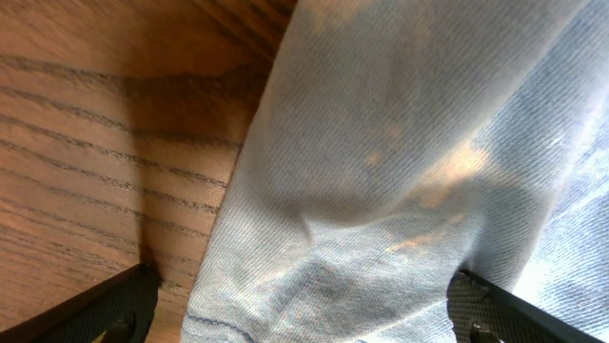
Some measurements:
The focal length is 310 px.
Q1. how much to move the arm left or right and up or down so it lines up with the fabric at (422, 171)
Measure in centimetres. Reply in plain English.
A1. 2.9 centimetres to the right and 4.0 centimetres up to line up with the fabric at (422, 171).

